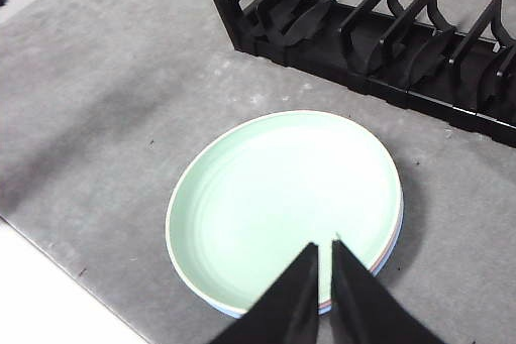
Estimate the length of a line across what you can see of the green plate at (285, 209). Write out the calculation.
Actual size ≈ 20.3 cm
Edge pixels: (166, 218), (403, 207)
Size in pixels = √((403 - 166)² + (218 - 207)²) = 237 px
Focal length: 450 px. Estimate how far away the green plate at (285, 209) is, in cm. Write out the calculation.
Distance = focal length × actual size / size in pixels = 450 × 20.3 / 237 = 38.5 cm
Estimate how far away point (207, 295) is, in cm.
35.5
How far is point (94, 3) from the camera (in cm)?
76.5
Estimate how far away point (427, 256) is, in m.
0.369
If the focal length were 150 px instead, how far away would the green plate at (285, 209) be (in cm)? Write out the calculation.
Distance = focal length × actual size / size in pixels = 150 × 20.3 / 237 = 12.8 cm
